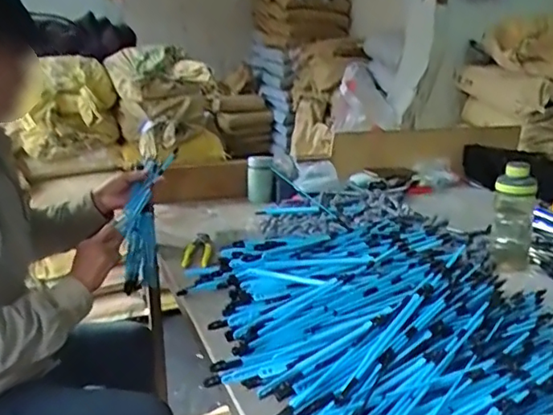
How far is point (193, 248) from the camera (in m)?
1.103
